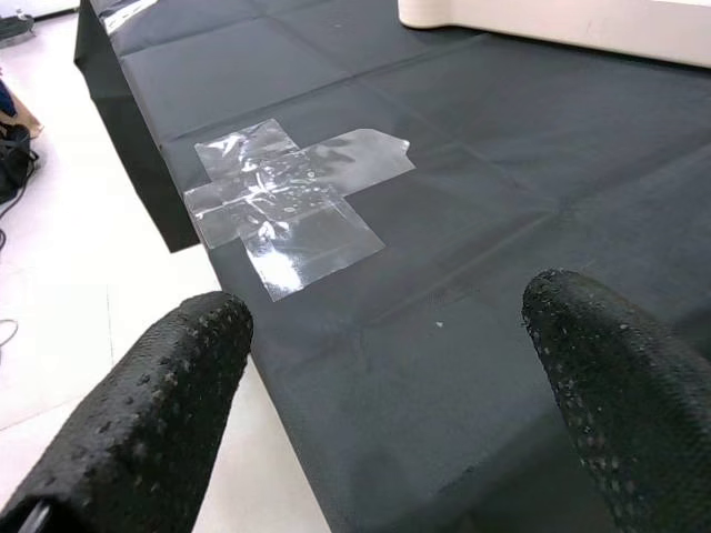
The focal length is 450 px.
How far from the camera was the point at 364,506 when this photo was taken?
147mm

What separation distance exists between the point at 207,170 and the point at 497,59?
0.25 metres

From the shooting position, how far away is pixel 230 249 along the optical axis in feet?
0.79

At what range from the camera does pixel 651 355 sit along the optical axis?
67 mm

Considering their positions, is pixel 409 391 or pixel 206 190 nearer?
pixel 409 391

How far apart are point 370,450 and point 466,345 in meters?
0.06

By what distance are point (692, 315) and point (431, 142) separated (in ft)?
0.56

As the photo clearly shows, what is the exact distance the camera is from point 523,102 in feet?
1.04

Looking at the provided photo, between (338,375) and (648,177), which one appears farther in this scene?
(648,177)

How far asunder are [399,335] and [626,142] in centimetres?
19.4

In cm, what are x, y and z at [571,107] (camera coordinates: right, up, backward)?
(14.3, 10.7, -30.4)

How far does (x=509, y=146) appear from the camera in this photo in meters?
0.28

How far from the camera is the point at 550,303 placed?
0.298 ft

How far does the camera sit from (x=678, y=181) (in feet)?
0.79

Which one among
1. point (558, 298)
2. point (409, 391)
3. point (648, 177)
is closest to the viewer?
point (558, 298)

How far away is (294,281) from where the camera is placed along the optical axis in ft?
0.72

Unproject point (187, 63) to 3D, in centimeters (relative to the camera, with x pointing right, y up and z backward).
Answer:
(-16.1, 18.9, -42.1)

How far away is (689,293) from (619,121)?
0.470ft

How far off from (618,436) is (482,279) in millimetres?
140

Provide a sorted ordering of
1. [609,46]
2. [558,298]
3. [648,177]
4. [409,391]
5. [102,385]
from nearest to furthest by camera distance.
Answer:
[102,385], [558,298], [409,391], [648,177], [609,46]

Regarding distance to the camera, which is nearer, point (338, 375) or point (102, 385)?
point (102, 385)

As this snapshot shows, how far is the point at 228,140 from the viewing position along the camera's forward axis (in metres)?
0.32

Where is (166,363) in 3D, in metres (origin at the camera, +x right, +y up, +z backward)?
(-0.029, -0.015, -0.068)
